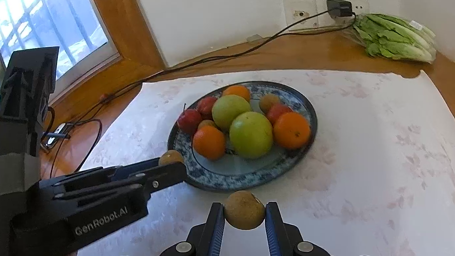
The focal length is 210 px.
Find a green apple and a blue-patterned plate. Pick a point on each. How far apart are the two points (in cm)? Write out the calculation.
Green apple: at (251, 130), depth: about 18.7 cm
Blue-patterned plate: at (231, 173), depth: about 20.7 cm
Gap in the image plane: about 4.6 cm
Depth gap = 20.7 - 18.7 = 2.0 cm
Total distance = sqrt(gap in the image plane^2 + depth gap^2) = sqrt(4.6^2 + 2.0^2) = 5.0 cm
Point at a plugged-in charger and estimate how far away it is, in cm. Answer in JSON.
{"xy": [338, 7], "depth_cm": 34.8}
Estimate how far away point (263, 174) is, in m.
0.193
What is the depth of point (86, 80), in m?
0.421
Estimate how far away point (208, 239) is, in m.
0.085
